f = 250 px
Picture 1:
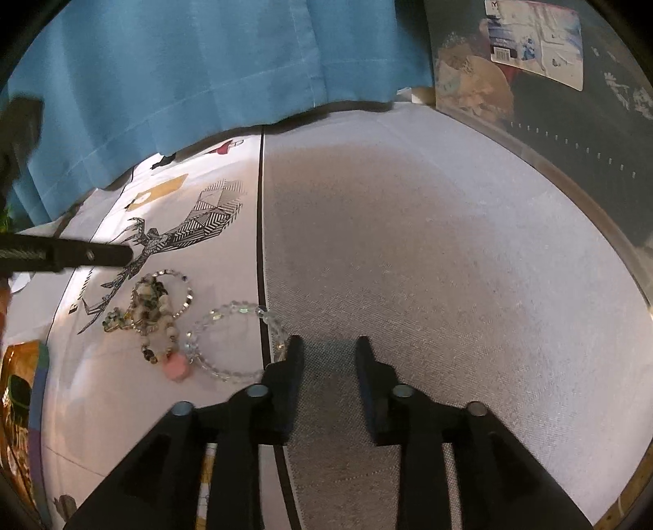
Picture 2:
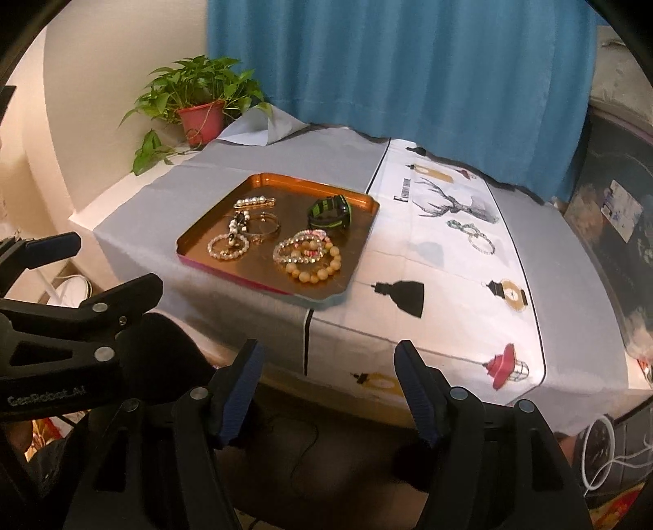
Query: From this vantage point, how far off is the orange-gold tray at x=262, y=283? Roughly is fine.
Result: 27 centimeters
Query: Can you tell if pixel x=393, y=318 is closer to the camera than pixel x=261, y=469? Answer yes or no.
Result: Yes
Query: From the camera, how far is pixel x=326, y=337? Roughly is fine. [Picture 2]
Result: 28 centimeters
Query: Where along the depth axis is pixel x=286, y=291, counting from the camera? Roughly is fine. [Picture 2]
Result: 27 centimeters
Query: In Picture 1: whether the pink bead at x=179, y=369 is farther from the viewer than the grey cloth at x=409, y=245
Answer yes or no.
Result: No
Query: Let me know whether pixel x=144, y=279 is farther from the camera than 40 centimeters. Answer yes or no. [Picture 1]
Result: No
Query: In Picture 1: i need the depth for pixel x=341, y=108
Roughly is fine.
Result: 44 centimeters
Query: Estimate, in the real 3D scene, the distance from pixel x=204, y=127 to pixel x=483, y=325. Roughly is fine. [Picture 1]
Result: 49 centimeters
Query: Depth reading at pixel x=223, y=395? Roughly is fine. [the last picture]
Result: 7 centimeters
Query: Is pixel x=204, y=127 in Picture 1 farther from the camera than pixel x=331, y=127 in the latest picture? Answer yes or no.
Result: No
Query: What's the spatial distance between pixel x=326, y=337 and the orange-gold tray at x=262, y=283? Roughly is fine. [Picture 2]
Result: 9 centimeters
